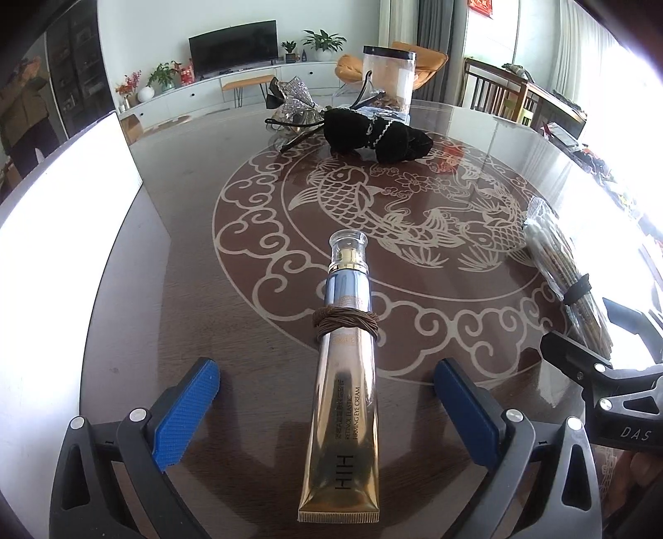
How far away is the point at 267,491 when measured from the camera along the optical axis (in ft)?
0.271

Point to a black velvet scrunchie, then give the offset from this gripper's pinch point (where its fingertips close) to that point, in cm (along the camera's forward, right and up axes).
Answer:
(373, 135), offset (6.9, 4.3, 17.0)

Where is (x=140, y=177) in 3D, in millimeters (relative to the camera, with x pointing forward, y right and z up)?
(227, -220, 129)

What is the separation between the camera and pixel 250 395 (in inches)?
4.30

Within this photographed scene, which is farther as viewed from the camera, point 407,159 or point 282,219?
point 407,159

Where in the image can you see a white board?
(62, 232)

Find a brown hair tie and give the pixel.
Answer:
(346, 321)

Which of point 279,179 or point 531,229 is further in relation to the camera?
point 279,179

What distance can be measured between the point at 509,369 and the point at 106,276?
0.950 feet

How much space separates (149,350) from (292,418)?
9.1 centimetres

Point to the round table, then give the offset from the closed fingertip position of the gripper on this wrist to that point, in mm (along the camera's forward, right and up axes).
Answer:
[199, 249], offset (33, -88, 60)

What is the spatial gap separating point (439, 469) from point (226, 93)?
2.707 m

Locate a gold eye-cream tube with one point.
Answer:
[342, 398]

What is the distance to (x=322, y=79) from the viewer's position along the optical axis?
1.832 meters

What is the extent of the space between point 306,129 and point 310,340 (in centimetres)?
24.9

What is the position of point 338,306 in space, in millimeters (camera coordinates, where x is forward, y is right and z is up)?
(102, 5, -8)

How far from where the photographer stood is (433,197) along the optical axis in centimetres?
19.9

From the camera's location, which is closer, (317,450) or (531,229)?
(317,450)

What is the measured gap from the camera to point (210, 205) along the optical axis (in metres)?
0.193

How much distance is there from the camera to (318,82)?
1.847 m

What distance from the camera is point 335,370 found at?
0.085 metres

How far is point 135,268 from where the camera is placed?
15.6cm
